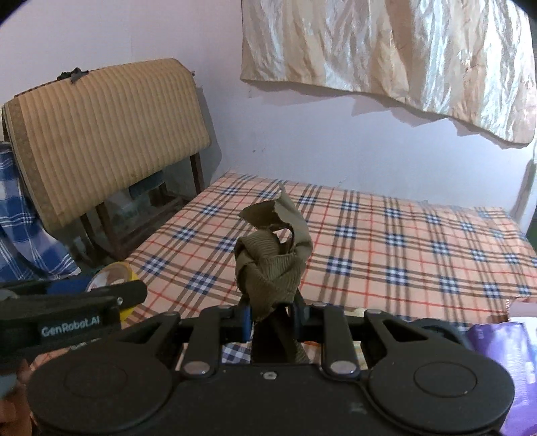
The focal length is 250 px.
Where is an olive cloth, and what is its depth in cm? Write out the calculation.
Location: (269, 270)
Edge pixels: (235, 271), (301, 274)
Size in the image = √((301 - 235)² + (274 - 271)²) = 66 px
Real size ≈ 3.3 cm
Distance from the camera = focal length · real size / size in the image = 250 · 3.3 / 66 = 12.5 cm
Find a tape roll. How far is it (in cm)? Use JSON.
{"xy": [118, 273], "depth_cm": 17.9}
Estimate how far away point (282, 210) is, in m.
0.163
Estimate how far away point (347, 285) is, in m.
0.356
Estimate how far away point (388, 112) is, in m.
0.806
